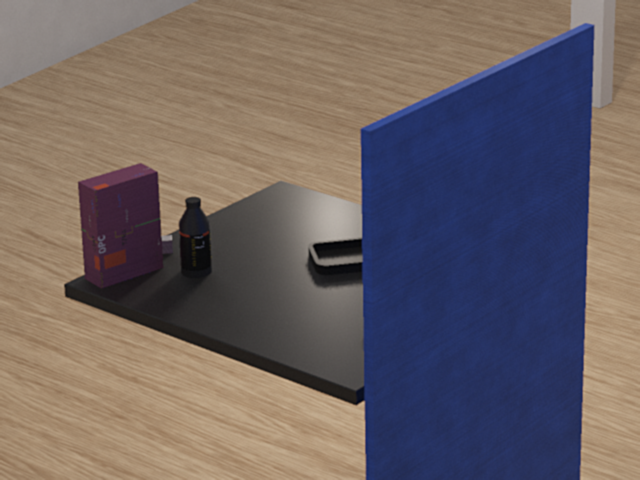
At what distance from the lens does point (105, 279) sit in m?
4.20

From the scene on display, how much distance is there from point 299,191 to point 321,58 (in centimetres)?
315.8

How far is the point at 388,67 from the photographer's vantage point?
7.62m

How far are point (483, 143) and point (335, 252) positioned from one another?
22.92 inches

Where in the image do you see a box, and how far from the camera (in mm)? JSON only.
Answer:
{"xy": [120, 225], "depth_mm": 4180}

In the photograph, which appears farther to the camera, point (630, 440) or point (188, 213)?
point (630, 440)

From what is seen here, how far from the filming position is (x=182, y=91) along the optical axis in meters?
7.45

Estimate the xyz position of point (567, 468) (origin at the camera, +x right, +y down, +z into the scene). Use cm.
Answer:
(49.1, 45.3, 436.5)

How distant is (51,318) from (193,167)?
109.1 centimetres

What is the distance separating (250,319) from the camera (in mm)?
4065

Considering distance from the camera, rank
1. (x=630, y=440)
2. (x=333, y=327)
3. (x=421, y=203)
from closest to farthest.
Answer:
1. (x=421, y=203)
2. (x=333, y=327)
3. (x=630, y=440)

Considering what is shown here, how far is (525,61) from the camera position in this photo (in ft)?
12.71

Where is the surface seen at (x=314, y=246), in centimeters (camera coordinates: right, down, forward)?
(-1.1, 1.3, 432.0)

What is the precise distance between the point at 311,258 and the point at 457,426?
0.49 meters

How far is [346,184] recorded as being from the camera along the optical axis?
6.68 meters

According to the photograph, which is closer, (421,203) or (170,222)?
(421,203)

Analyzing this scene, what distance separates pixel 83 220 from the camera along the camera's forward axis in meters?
4.18

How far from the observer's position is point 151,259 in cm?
425.3
